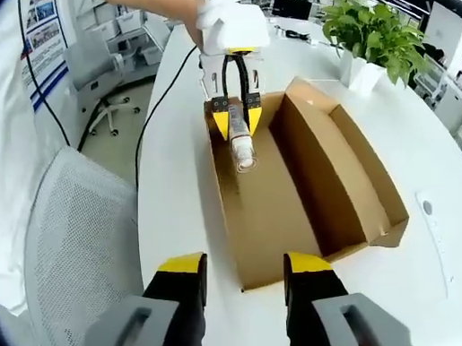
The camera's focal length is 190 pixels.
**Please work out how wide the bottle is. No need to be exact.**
3 cm.

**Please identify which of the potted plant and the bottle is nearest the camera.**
The bottle.

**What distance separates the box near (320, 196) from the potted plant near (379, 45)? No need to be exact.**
43 cm.

